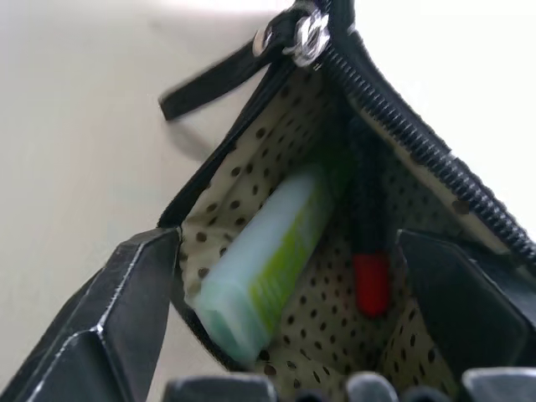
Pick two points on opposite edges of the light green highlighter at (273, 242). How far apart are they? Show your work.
Actual size ≈ 2.3 cm
Opposite edges: (245, 227), (307, 260)
Size in the image = √((307 - 245)² + (260 - 227)²) = 70 px
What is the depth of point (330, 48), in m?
0.083
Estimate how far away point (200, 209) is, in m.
0.100
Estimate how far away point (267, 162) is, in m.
0.109
